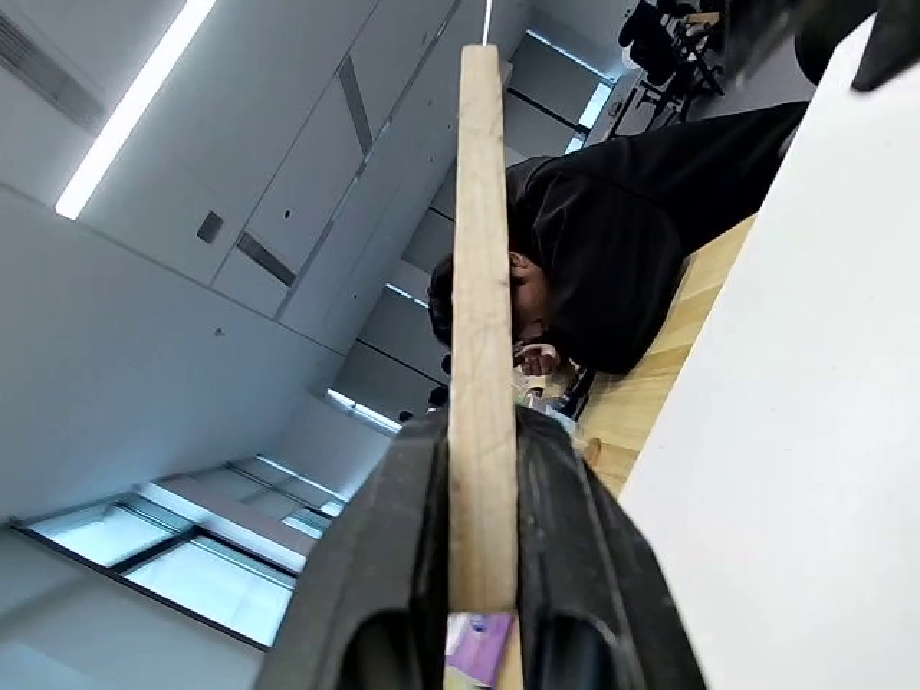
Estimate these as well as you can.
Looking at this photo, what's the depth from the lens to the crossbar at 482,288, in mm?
91 millimetres
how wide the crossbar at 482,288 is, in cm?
1.2 centimetres
